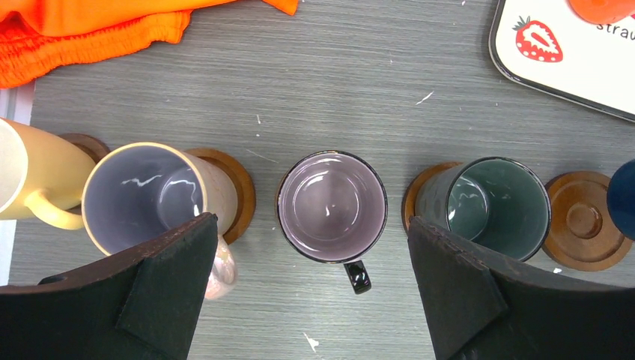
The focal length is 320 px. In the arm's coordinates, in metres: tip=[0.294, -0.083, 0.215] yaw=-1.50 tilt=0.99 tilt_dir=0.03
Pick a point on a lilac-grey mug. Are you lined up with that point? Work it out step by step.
Lilac-grey mug: at (332, 206)
Where the gripper would land, going straight down: (303, 219)
Error right in the image ≈ 0.030 m
Error up in the image ≈ 0.014 m
Image right, in the arm's axes = (cos(yaw), sin(yaw)) = (cos(-1.50), sin(-1.50)) = (0.071, -0.997)
Image up, in the arm's axes = (-sin(yaw), cos(yaw)) = (0.997, 0.071)
Move = error right · image right + error up · image up = 0.030 · (0.071, -0.997) + 0.014 · (0.997, 0.071) = (0.016, -0.029) m
New position = tip + move = (0.294, -0.083) + (0.016, -0.029) = (0.310, -0.112) m
Length of the move = √(0.016² + (-0.029)²) = 0.033 m
Lined up (within 0.02 m)? 0.033 ≥ 0.02, so no
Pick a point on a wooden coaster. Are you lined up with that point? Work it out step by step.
Wooden coaster: at (587, 245)
Where the gripper would land, going straight down: (303, 219)
Error right in the image ≈ 0.310 m
Error up in the image ≈ -0.027 m
Image right, in the arm's axes = (cos(yaw), sin(yaw)) = (cos(-1.50), sin(-1.50)) = (0.071, -0.997)
Image up, in the arm's axes = (-sin(yaw), cos(yaw)) = (0.997, 0.071)
Move = error right · image right + error up · image up = 0.310 · (0.071, -0.997) + (-0.027) · (0.997, 0.071) = (-0.005, -0.311) m
New position = tip + move = (0.294, -0.083) + (-0.005, -0.311) = (0.289, -0.394) m
Length of the move = √((-0.005)² + (-0.311)²) = 0.311 m
Lined up (within 0.02 m)? 0.311 ≥ 0.02, so no
